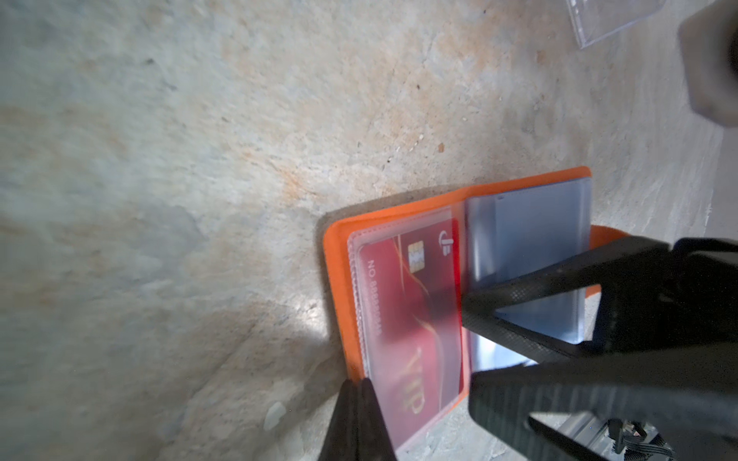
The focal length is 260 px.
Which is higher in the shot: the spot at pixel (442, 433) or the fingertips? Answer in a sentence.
The fingertips are higher in the shot.
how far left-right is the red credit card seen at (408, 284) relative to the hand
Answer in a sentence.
The left-right offset of the red credit card with respect to the end effector is 22 mm to the right.
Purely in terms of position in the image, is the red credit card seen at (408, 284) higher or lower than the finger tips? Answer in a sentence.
The red credit card seen at (408, 284) is higher in the image.
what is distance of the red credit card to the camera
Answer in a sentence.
The red credit card sits 102 mm from the camera.
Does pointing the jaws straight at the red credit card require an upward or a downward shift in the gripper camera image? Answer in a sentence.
Aiming the end effector at the red credit card requires, in the camera image, a move up.
